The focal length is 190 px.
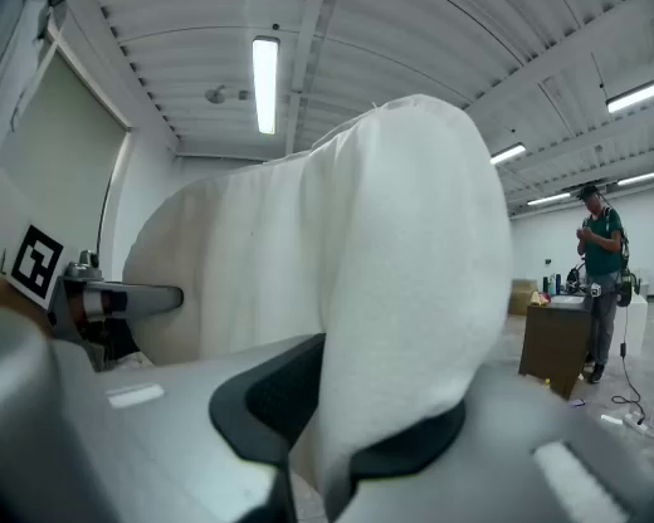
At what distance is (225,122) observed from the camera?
2.073m

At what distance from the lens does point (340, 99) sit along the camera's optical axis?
1694 mm

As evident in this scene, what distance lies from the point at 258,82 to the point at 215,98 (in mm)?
497

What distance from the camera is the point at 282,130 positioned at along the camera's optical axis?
90.33 inches

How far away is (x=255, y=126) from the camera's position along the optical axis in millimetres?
2195

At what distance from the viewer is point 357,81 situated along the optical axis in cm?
140.5

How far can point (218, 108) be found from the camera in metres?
1.789

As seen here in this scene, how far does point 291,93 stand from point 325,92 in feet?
1.322

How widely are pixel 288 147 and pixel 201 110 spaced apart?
51.04 inches

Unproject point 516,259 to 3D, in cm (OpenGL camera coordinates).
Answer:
(556.8, -7.2, -411.1)

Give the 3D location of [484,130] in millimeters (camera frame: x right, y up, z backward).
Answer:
(2104, 1739, -1698)

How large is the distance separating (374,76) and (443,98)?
0.832m

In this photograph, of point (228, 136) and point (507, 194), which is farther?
point (507, 194)

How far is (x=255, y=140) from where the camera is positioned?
2.527m

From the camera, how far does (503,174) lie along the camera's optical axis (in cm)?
250.8

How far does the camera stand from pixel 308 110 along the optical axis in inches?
74.22

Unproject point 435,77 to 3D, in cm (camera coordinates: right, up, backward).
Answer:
(102.7, 177.5, -117.1)

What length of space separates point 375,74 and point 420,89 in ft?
1.709

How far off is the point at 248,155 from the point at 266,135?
1.588 feet
